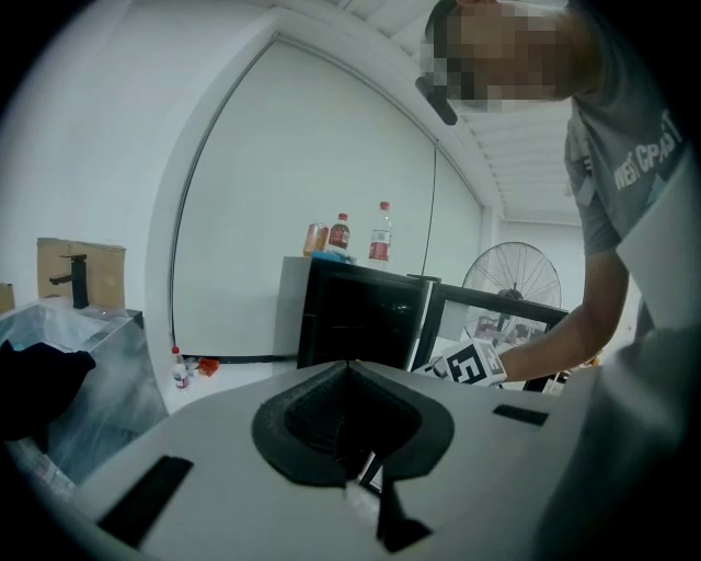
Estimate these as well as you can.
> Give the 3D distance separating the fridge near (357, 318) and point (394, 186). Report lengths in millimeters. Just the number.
1068
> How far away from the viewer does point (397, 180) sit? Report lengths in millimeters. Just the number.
1102
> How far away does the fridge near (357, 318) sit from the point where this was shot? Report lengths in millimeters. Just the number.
457
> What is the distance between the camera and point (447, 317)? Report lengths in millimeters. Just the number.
413
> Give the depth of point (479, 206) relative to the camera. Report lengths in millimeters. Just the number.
2181
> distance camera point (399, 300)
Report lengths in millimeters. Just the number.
485
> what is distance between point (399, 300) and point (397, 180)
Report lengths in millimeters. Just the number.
1042
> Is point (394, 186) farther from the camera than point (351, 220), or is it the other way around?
point (394, 186)
